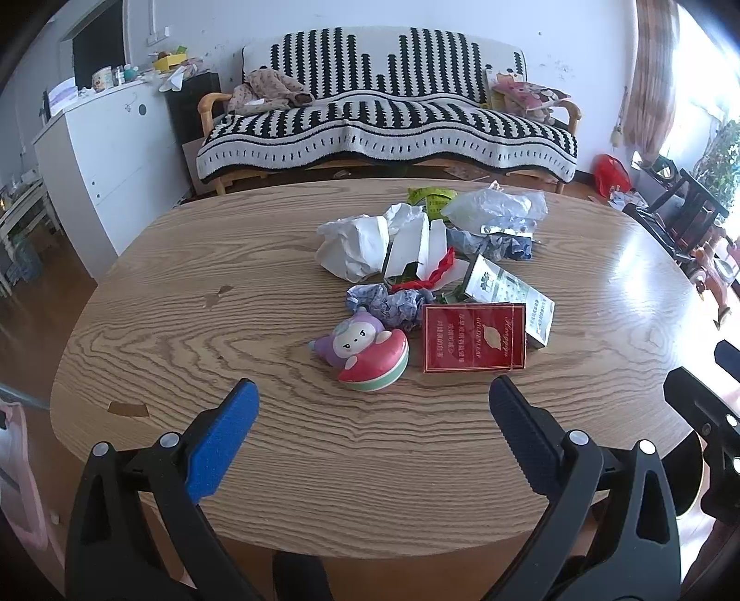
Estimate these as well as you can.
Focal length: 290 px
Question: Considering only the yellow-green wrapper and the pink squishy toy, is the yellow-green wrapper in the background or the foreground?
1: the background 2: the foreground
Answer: 1

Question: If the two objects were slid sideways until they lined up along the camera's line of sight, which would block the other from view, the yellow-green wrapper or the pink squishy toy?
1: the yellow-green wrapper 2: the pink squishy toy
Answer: 2

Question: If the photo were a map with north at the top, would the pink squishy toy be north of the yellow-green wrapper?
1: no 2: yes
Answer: 1

